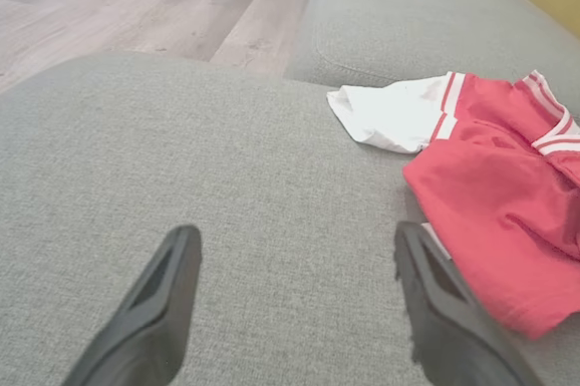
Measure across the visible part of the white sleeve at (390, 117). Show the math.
True size ~ 9.0 cm
Edges: (341, 123), (441, 112)
Size in pixels = sqrt((441 - 341)**2 + (123 - 112)**2) = 101 px
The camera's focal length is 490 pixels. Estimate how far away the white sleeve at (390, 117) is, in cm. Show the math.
Distance = focal length * true size / size in pixels = 490 * 9.0 / 101 = 43.7 cm
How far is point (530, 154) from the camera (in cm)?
33.2
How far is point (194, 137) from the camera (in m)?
0.357
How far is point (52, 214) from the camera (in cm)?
27.3
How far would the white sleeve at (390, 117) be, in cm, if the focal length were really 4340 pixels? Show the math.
Distance = focal length * true size / size in pixels = 4340 * 9.0 / 101 = 386.7 cm
